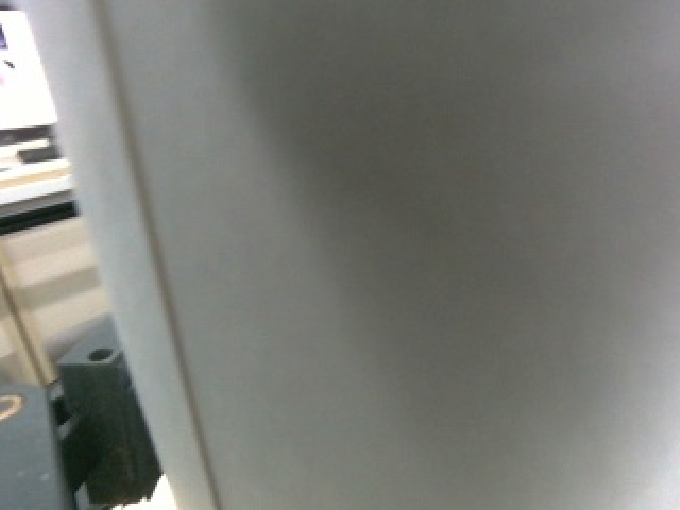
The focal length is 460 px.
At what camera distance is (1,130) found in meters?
1.442

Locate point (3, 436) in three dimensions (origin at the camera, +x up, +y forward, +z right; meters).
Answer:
(-0.025, 0.066, -0.047)

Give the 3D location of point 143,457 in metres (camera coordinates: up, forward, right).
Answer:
(-0.035, 0.080, -0.033)

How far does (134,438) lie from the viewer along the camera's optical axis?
7.8cm

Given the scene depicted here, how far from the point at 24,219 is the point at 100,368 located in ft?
3.486

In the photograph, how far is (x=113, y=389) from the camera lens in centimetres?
7.5

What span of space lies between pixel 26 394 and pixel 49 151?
5.356 ft

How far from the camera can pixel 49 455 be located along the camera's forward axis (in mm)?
62

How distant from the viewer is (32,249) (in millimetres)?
1330

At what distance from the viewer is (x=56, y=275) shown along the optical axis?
1.392 m

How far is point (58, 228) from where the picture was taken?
1.369m

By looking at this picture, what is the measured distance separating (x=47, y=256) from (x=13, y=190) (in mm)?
251

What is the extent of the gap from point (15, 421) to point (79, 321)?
63.56 inches

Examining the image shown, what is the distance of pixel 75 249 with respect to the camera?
1415 millimetres

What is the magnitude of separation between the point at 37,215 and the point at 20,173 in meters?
0.411

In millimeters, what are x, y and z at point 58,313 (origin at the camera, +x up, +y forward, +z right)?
(-176, 1421, -846)

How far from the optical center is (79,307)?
1466 millimetres
